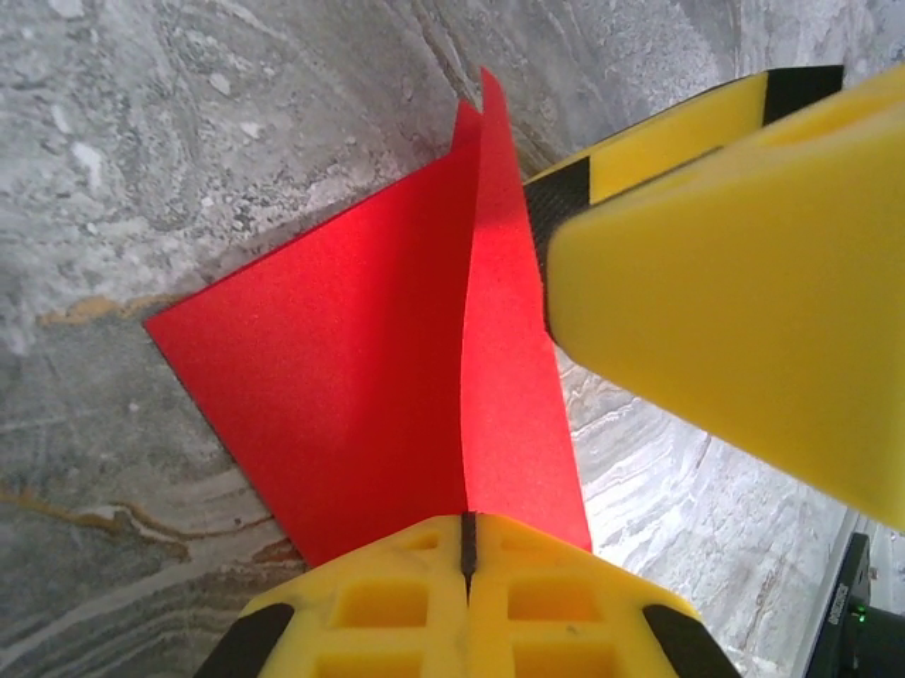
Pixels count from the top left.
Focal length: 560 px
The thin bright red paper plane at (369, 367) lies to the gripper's left.
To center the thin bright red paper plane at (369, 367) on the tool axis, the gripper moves 1.6 cm to the left and 2.8 cm up.
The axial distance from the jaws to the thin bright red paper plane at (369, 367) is 1.2 cm.
